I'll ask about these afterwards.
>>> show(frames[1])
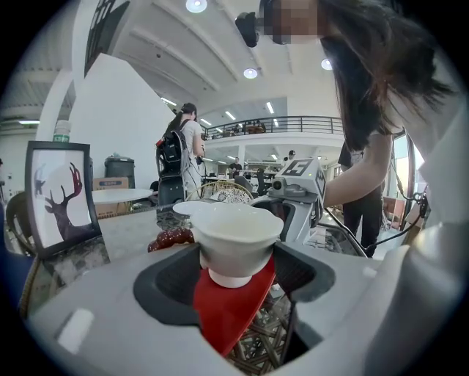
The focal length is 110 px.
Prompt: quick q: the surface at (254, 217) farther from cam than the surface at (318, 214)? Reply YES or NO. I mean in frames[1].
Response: NO

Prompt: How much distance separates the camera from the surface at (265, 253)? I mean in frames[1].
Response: about 82mm

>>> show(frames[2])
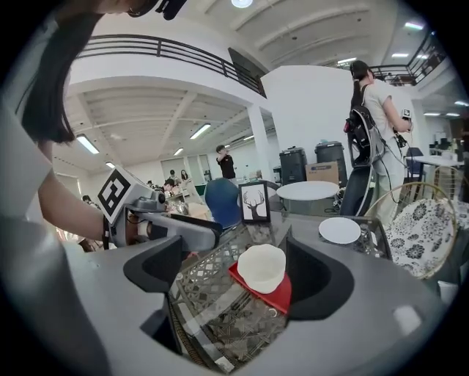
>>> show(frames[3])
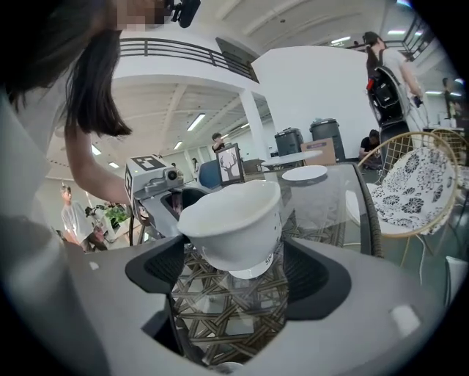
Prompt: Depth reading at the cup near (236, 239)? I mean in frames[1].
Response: about 73mm

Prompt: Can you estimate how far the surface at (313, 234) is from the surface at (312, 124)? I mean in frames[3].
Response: about 2553mm

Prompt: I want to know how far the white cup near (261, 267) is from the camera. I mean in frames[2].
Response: about 193mm

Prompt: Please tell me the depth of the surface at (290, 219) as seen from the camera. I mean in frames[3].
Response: about 181mm

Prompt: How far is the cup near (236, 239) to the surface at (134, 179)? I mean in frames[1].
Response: about 3022mm

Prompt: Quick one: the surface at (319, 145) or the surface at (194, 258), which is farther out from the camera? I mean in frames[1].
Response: the surface at (319, 145)

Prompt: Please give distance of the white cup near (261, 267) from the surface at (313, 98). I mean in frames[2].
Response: about 3455mm

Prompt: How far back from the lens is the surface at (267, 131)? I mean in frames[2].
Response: about 4774mm

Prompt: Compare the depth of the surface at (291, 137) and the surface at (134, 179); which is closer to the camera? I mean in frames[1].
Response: the surface at (134, 179)

